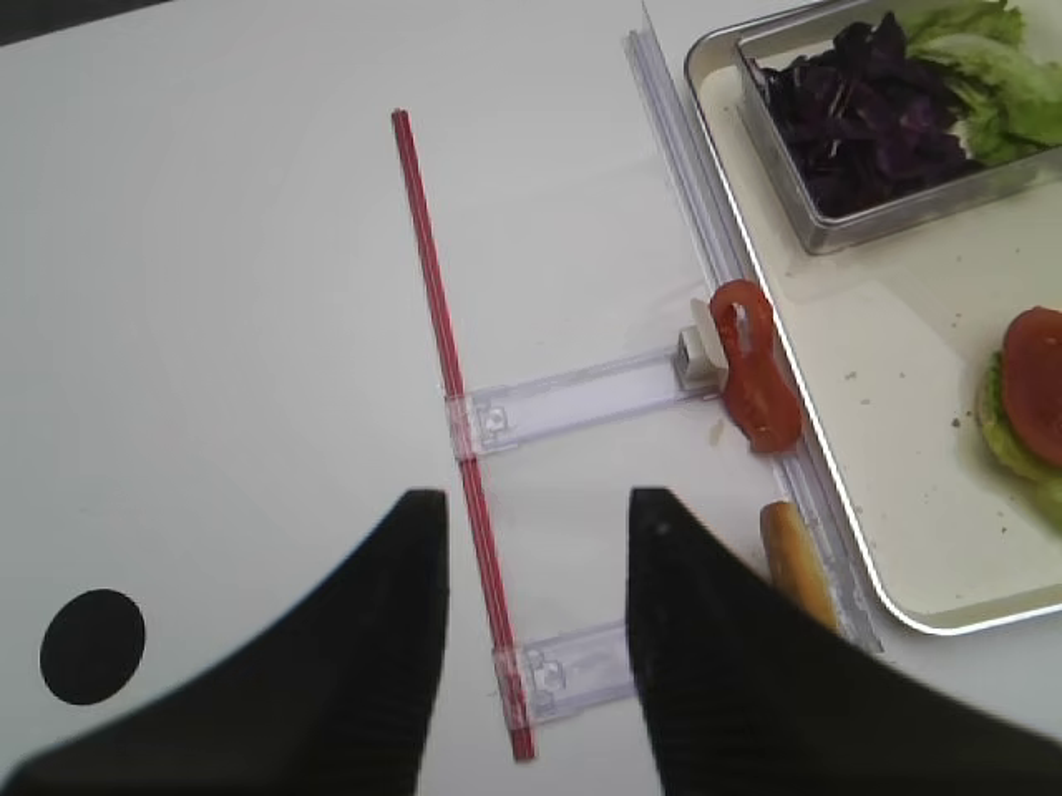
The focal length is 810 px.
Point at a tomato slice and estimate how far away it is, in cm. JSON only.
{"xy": [760, 402], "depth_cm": 42.5}
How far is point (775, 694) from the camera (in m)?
0.07
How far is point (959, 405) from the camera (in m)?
0.43
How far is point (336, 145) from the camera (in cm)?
54.6
